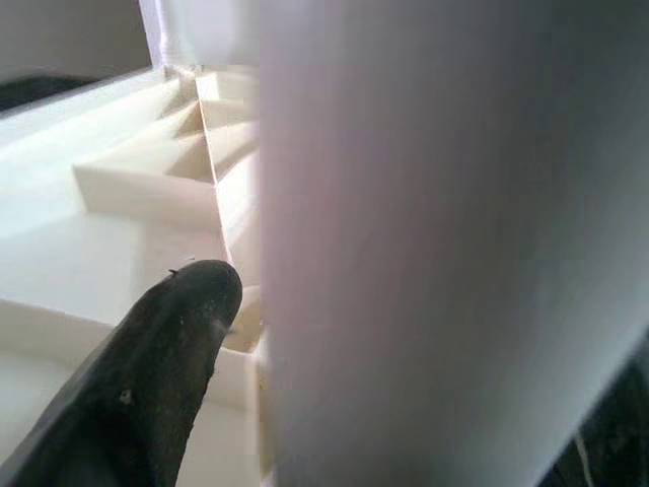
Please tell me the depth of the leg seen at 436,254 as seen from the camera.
Around 4.6 cm.
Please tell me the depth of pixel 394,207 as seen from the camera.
Around 4.9 cm.
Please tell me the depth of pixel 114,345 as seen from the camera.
Around 6.7 cm.
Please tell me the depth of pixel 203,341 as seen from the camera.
Around 7.2 cm.
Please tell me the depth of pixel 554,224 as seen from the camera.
Around 4.4 cm.
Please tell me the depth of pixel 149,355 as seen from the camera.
Around 6.3 cm.
